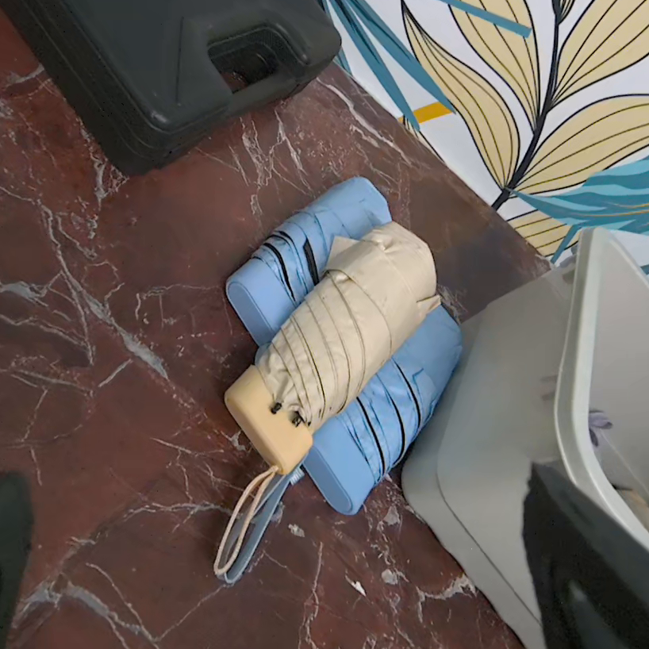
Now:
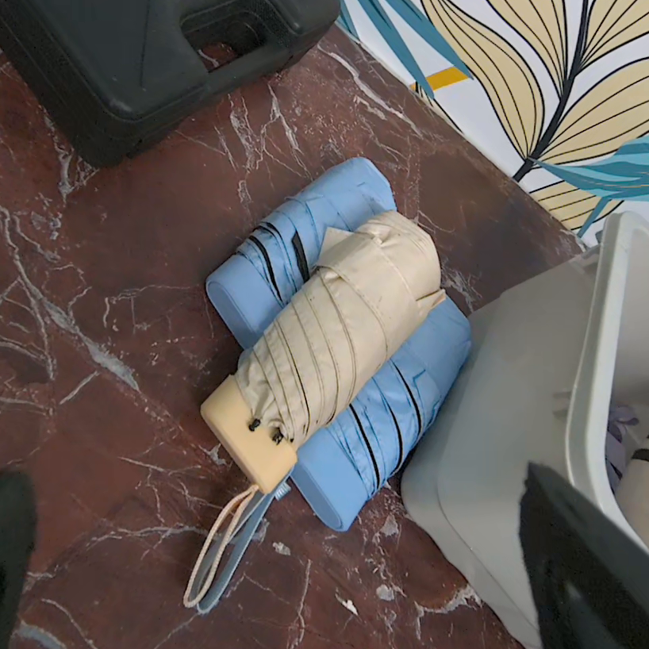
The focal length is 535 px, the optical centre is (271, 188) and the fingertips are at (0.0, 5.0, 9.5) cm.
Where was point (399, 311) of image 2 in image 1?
[402, 311]
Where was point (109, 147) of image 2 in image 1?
[143, 156]
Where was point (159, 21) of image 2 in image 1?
[190, 46]
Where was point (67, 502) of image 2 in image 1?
[106, 476]
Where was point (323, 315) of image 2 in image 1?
[335, 312]
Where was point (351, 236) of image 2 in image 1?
[358, 244]
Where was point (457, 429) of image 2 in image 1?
[452, 425]
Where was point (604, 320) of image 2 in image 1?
[582, 324]
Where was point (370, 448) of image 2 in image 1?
[376, 437]
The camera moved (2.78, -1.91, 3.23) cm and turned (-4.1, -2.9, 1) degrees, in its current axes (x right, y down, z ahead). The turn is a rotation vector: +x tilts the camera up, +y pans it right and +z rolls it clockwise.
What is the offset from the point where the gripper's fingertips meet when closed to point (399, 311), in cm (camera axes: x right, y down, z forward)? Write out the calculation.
Same point in image 1: (402, 311)
Lens distortion: small
Without the rotation = (402, 311) rotated by (4.1, 2.9, -1) degrees = (431, 270)
Parallax in y = 270 - 311 = -41 px
Pixels from centre = 270 - 188 = 82 px
Depth = (focal length * move down - pixels from centre * move ahead) / parallax = (535 * (-1.91) - 82 * 3.23) / (-41) = (-1021.85 - 264.86) / (-41) = -1286.71 / (-41) = 31.4 cm
Right of the camera ≈ 7.5 cm
Down from the camera ≈ 6.7 cm
Offset = (right, down, depth) - fingertips = (7.5, 6.7, 31.4) - (0.0, 5.0, 9.5) = (7.5, 1.7, 21.9) cm
Between the fingers? no
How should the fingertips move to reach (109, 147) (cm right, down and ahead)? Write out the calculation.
Same point in image 1: (143, 156)
Lens distortion: small
Without the rotation = (143, 156) rotated by (4.1, 2.9, -1) degrees = (170, 120)
Parallax in x = 170 - 109 = 61 px
Pixels from centre = 170 - 271 = -101 px
Depth = (focal length * move right - pixels from centre * move ahead) / parallax = (535 * 2.78 - (-101) * 3.23) / 61 = (1487.3 - (-326.23)) / 61 = 1813.53 / 61 = 29.7 cm
Right of the camera ≈ -9.1 cm
Down from the camera ≈ -2.1 cm
Offset = (right, down, depth) - fingertips = (-9.1, -2.1, 29.7) - (0.0, 5.0, 9.5) = (-9.1, -7.1, 20.2) cm
Between the fingers? no
